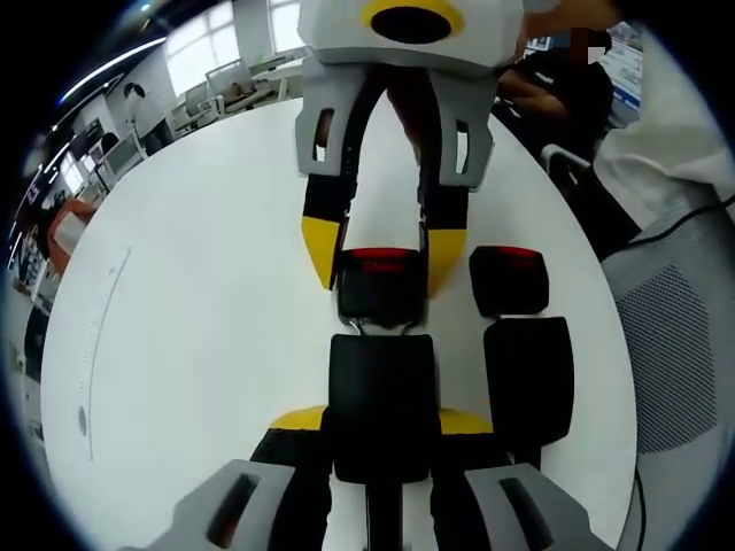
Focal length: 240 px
Prompt: Taking pixel (458,397) as the closer one, how much farther is pixel (267,204)? Use cm. A rough figure will do. Tell me briefly.
Response: Around 8 centimeters, I think.

Prompt: How far into the scene is pixel (527,206), counting from the camera? Use cm. A rough figure will do. Tell me briefly.
Response: It's about 20 centimeters away.

Prompt: What's the 3D distance pixel (264,100) to pixel (527,206)? Use cm. A rough figure will do. Tell me briefly.
Response: Around 227 centimeters, point to point.

Prompt: Taking 30 centimeters as the threshold, is pixel (501,200) beyond it from the camera?
Response: no

Prompt: Which is further into the scene, pixel (194,357) or pixel (264,100)? Tell me briefly.
Response: Pixel (264,100), I'd say.

